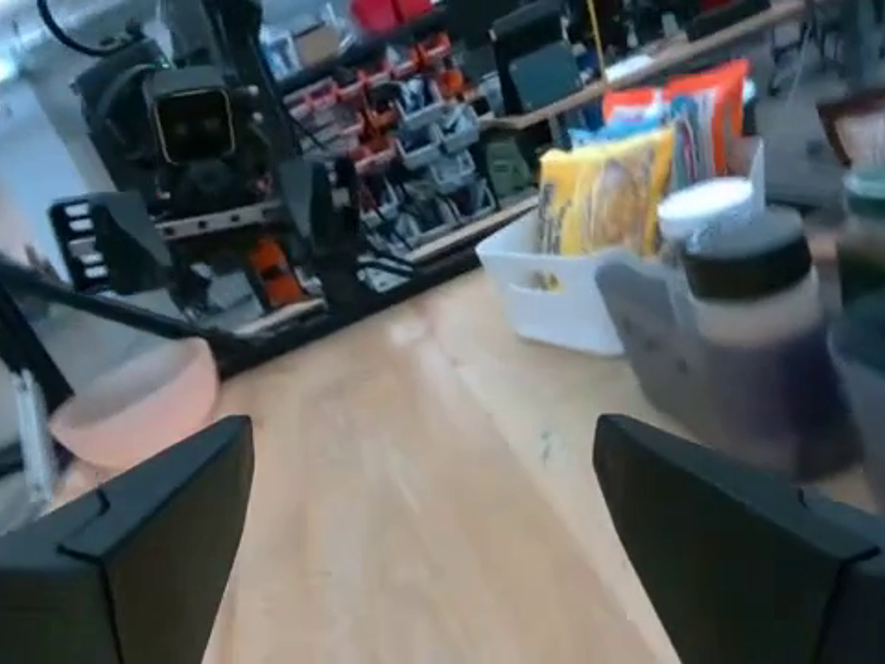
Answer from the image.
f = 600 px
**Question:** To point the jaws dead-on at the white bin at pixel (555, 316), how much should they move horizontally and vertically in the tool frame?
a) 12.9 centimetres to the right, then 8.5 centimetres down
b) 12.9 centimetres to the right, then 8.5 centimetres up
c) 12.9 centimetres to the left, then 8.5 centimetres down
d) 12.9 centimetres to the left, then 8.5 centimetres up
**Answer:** a) 12.9 centimetres to the right, then 8.5 centimetres down

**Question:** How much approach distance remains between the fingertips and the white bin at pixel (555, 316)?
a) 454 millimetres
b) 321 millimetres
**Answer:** b) 321 millimetres

